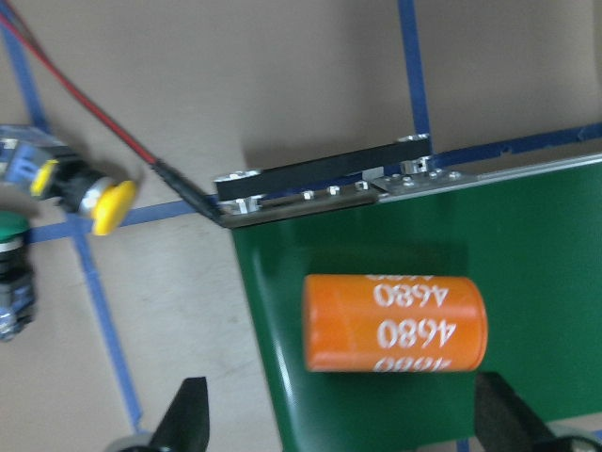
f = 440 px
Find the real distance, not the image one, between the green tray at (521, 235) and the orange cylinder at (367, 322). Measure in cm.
9.8 centimeters
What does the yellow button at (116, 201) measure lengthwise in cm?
3.7 centimeters
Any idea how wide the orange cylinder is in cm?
4.5 centimeters
